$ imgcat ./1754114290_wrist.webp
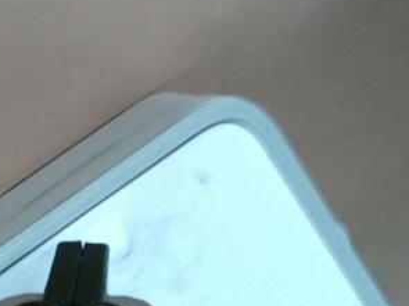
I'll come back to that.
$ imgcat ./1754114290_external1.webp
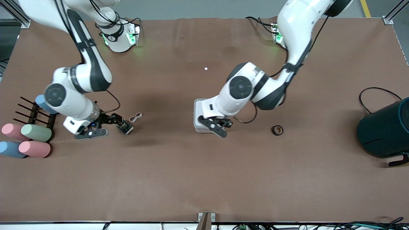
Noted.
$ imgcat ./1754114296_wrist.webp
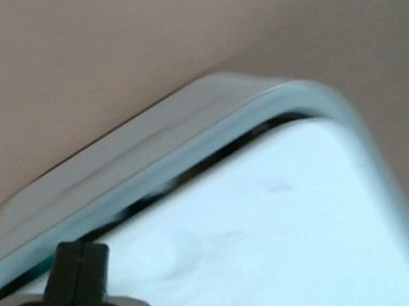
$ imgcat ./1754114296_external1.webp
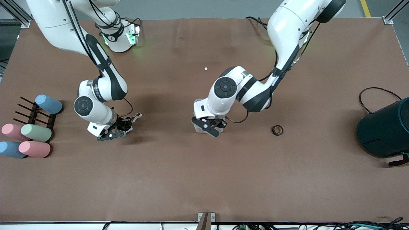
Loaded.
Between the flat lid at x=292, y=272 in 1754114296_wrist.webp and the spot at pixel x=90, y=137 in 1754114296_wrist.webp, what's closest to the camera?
The flat lid at x=292, y=272 in 1754114296_wrist.webp.
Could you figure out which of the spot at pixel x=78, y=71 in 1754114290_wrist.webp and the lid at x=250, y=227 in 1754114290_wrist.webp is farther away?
The spot at pixel x=78, y=71 in 1754114290_wrist.webp.
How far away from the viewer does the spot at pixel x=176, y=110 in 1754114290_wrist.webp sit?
Approximately 9.1 inches.
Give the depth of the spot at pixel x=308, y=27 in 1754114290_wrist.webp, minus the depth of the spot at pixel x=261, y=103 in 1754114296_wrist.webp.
6.1 inches.
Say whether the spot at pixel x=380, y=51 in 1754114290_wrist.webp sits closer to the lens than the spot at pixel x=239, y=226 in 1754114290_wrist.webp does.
No.
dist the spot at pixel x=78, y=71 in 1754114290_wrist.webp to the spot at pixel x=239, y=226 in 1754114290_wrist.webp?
Approximately 5.5 inches.
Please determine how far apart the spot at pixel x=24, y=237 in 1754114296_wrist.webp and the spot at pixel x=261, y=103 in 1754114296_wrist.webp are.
Approximately 3.5 inches.
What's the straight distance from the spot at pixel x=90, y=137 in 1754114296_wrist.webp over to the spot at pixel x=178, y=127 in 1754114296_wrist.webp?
Approximately 3.3 inches.
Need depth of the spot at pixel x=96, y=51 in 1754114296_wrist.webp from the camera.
Approximately 10.6 inches.
